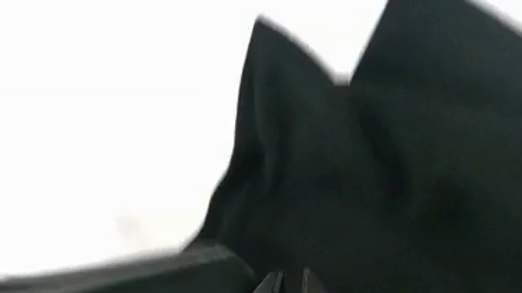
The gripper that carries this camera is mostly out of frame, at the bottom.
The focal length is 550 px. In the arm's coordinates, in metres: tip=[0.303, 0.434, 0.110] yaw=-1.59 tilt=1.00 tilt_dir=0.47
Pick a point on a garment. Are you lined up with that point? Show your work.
Garment: at (496, 218)
Where the gripper would land if lowered vertically: (422, 254)
Error right in the picture ≈ 0.029 m
Error up in the picture ≈ 0.015 m
Picture right, in the arm's axes = (cos(yaw), sin(yaw)) = (cos(-1.59), sin(-1.59)) = (-0.019, -1.000)
Picture up, in the arm's axes = (-sin(yaw), cos(yaw)) = (1.000, -0.019)
Move = error right × picture right + error up × picture up = 0.029 × (-0.019, -1.000) + 0.015 × (1.000, -0.019) = (0.014, -0.029) m
New position = tip + move = (0.303, 0.434) + (0.014, -0.029) = (0.317, 0.405) m
Length of the move = √(0.014² + (-0.029)²) = 0.032 m
Lined up (within 0.02 m)? 0.032 ≥ 0.02, so no
